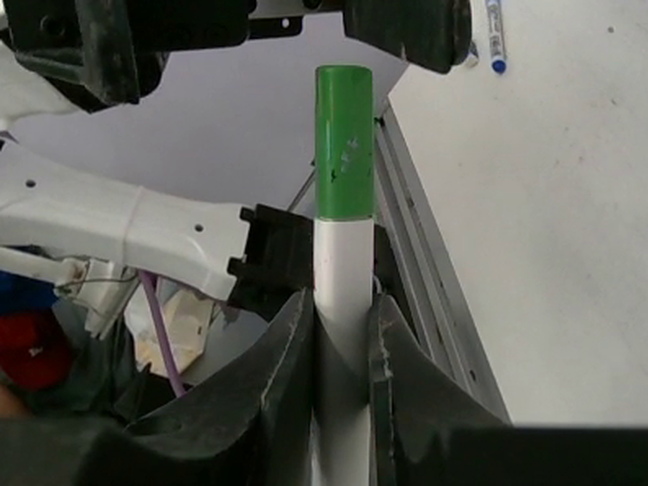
[request] How long is the green cap at (345, 114) in actual size? Round it.
[reply] 3 cm
